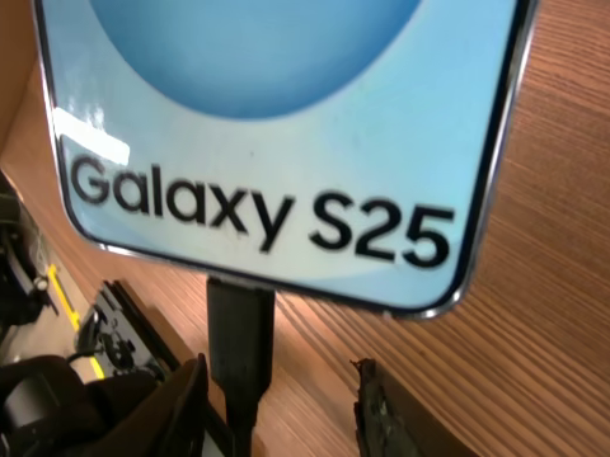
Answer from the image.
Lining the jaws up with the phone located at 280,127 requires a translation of 0 mm left and 60 mm up.
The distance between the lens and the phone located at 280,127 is 57 mm.
